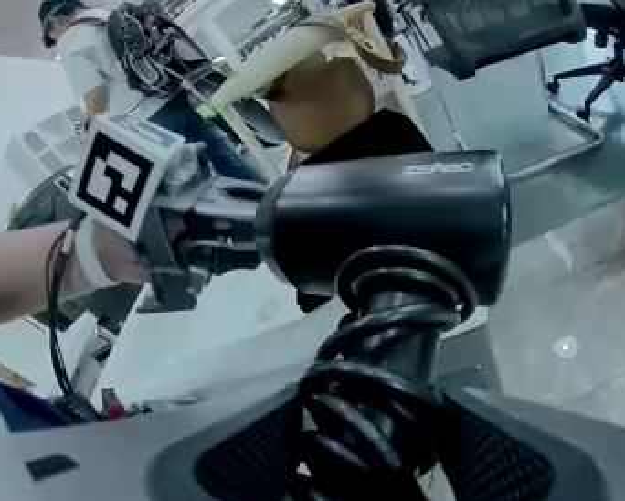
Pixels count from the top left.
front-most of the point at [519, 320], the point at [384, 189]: point at [384, 189]
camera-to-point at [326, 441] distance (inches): 3.6
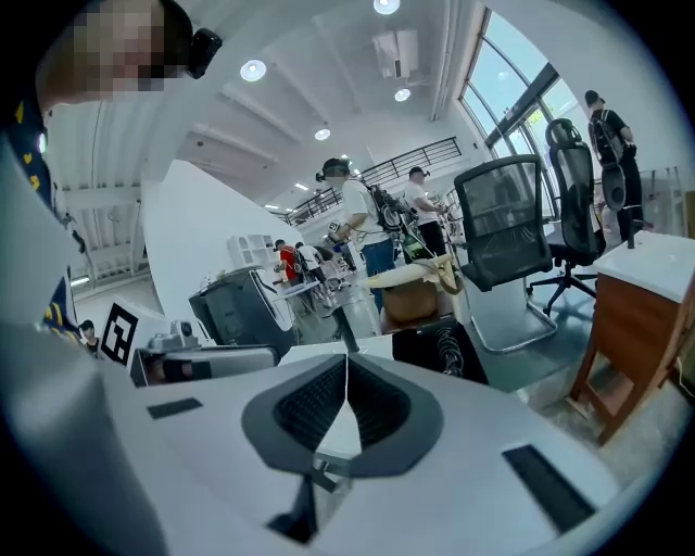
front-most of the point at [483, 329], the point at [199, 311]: point at [483, 329]
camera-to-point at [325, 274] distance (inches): 162.8
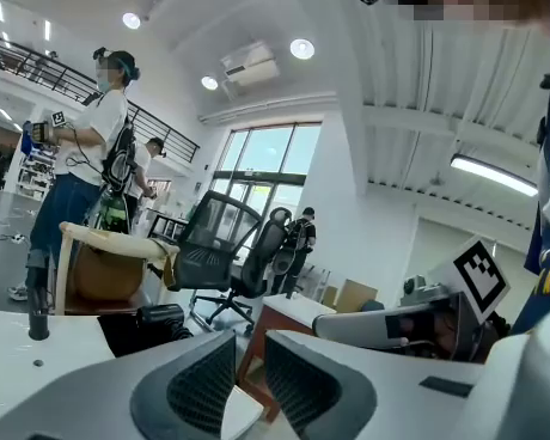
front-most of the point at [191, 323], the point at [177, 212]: point at [191, 323]
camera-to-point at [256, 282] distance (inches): 58.7
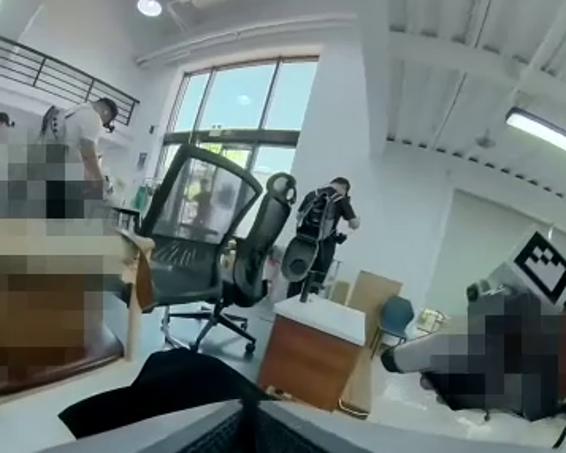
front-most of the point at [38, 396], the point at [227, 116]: point at [38, 396]
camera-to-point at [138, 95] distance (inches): 212.9
